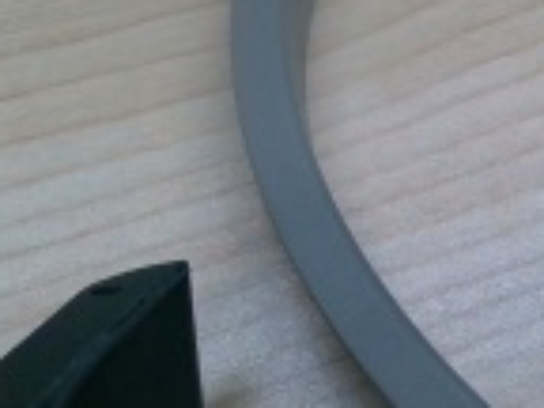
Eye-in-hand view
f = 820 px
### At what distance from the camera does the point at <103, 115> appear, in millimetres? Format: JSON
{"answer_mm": 136}

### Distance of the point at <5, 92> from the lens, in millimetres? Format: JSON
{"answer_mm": 141}

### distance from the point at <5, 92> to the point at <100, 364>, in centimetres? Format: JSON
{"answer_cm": 8.2}

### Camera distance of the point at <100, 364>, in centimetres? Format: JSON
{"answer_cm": 7.0}

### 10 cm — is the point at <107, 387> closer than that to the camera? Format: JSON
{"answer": true}

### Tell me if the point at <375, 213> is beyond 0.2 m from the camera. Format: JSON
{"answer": false}

